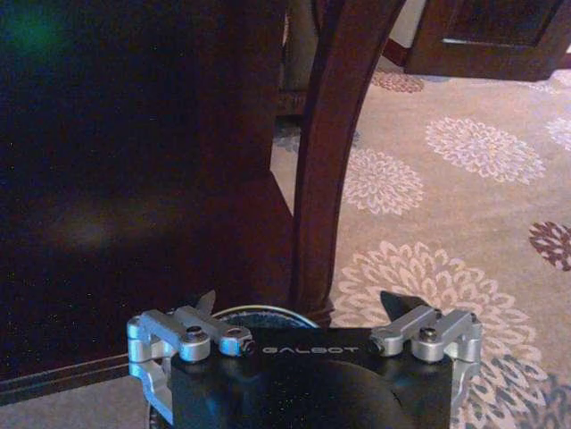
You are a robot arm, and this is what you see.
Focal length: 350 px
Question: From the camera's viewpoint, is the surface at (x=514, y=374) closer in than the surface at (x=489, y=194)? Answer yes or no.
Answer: Yes

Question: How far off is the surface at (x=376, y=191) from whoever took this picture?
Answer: 104.9cm

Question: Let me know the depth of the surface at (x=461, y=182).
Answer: 112.9cm

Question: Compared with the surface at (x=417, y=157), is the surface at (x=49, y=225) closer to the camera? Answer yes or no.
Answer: Yes

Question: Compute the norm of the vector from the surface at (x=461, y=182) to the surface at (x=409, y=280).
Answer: 49.3cm

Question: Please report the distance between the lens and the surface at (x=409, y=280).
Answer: 82.0cm

